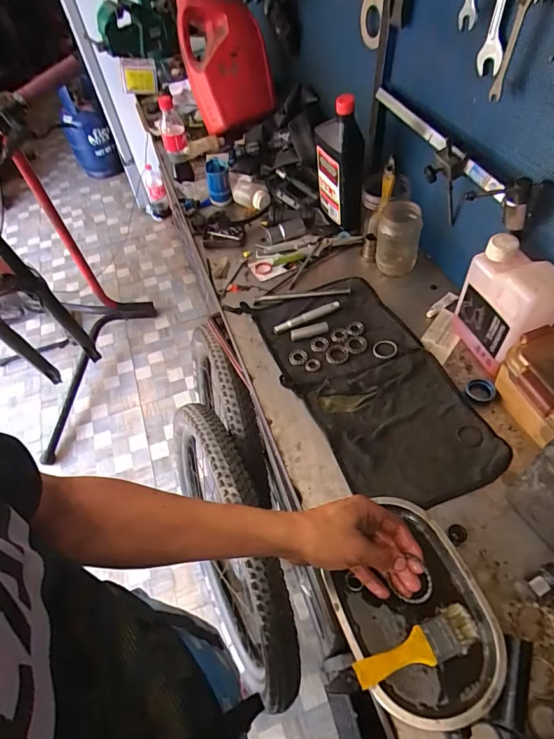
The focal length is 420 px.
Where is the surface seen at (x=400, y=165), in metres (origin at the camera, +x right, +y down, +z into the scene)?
(0.224, -0.372, 0.763)

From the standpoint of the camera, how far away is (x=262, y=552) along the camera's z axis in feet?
1.38

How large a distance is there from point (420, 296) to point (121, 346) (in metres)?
1.42

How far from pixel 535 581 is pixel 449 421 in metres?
0.22

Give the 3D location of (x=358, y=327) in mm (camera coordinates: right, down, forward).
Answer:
(140, -71, 716)

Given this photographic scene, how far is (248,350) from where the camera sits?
721 millimetres

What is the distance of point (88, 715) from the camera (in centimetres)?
25.8

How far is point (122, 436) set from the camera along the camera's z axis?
1.59 meters

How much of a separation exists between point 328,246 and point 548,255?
1.282 feet

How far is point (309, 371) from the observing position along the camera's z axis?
0.68 meters

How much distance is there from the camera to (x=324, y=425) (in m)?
0.61

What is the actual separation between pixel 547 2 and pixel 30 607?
716 mm

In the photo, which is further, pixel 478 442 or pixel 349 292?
pixel 349 292

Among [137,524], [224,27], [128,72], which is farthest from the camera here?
[128,72]

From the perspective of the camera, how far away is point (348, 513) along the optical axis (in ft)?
1.38

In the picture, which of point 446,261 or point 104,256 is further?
point 104,256

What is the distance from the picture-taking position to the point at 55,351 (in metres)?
1.80

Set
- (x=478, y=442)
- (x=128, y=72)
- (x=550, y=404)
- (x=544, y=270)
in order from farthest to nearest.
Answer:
1. (x=128, y=72)
2. (x=478, y=442)
3. (x=544, y=270)
4. (x=550, y=404)

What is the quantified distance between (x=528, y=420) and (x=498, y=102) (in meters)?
0.41

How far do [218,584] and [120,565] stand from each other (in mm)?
915

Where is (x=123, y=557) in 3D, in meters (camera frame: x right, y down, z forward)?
(-0.152, 0.186, 0.413)

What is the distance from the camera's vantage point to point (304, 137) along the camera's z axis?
0.94 meters

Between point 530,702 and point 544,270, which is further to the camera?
point 544,270
